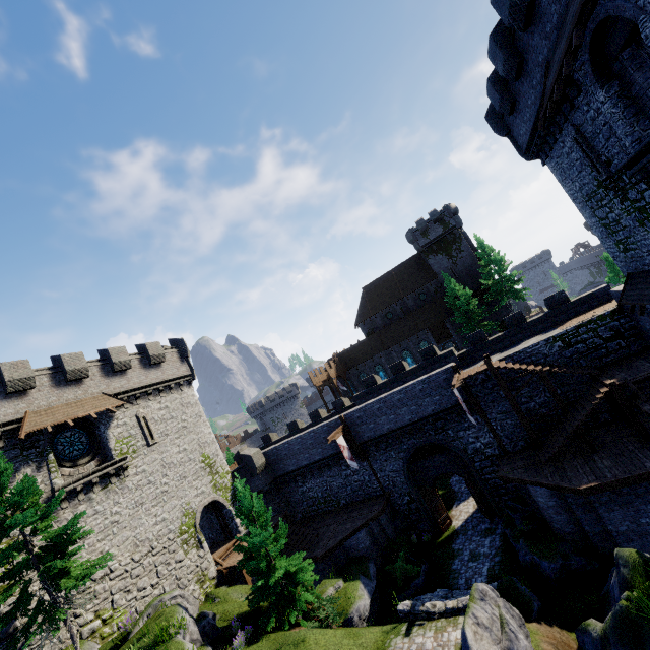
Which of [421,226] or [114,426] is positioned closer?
[114,426]

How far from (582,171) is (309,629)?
24.6 metres

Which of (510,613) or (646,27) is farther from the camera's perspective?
(510,613)

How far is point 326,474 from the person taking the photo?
28.5 m

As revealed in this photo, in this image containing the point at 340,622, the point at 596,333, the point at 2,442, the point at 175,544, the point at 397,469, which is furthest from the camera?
the point at 397,469

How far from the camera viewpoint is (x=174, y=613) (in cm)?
1513

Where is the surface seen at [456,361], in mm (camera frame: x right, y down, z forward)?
(10636, 2916, 26281)

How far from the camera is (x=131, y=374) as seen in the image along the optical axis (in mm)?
24969

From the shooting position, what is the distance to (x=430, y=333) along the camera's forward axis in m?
47.4

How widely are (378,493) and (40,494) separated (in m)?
21.9

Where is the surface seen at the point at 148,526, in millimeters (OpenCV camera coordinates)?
(-11521, 13182, 21250)

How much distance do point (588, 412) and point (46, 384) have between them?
3161cm

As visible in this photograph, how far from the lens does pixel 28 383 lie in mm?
19250

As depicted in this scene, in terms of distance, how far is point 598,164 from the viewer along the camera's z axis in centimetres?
1315

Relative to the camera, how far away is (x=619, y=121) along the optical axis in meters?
10.6

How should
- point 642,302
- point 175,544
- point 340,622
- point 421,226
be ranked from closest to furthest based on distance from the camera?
point 642,302 < point 340,622 < point 175,544 < point 421,226

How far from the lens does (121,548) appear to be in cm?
1955

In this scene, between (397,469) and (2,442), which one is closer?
(2,442)

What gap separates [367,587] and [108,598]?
555 inches

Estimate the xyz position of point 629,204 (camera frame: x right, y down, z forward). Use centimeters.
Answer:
(1221, -483, 1305)

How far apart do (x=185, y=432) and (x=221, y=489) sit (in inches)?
219

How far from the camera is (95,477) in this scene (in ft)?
65.6

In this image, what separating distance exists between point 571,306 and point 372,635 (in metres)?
23.3
